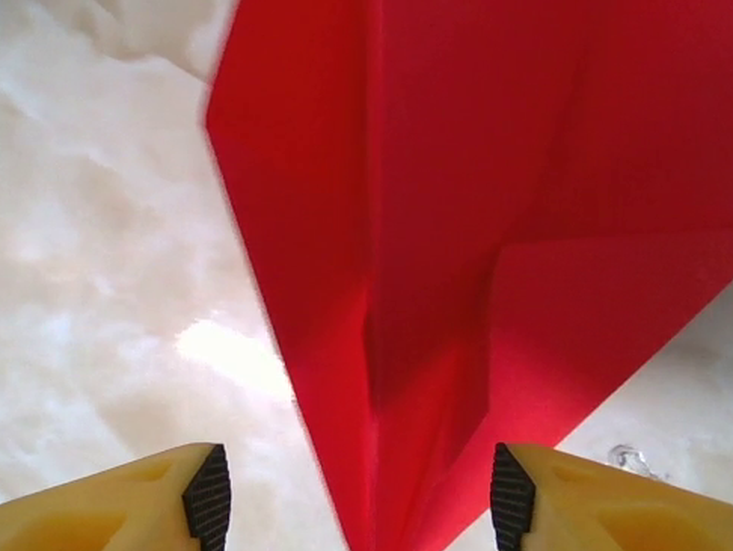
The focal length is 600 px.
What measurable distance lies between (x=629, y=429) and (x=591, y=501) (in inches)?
2.78

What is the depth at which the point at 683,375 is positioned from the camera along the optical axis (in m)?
0.130

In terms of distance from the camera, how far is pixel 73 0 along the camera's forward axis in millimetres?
158

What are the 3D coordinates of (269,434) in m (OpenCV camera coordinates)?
(-0.027, 0.043, 0.163)

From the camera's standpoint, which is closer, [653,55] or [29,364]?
[653,55]

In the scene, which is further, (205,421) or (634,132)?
(205,421)

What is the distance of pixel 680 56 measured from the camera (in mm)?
111

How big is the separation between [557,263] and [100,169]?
0.413 feet

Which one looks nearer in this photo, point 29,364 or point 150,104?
point 150,104

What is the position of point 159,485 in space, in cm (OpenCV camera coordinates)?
(-2.7, 2.7, 7.7)

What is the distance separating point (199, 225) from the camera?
159 mm

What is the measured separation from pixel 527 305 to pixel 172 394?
0.349 feet

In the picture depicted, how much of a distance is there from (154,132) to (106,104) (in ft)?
0.057

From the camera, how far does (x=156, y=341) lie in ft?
0.556

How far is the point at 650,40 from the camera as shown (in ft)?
0.362

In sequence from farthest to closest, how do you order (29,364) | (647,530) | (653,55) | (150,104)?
(29,364) → (150,104) → (653,55) → (647,530)

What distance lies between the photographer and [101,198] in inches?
6.56

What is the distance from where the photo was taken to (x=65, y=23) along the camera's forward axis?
0.160 m

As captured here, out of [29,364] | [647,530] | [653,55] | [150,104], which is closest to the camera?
[647,530]

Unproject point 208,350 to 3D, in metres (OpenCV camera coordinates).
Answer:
(-0.044, 0.021, 0.165)

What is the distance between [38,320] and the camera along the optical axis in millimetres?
181

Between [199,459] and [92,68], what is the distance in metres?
0.125

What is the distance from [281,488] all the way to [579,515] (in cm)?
11.1
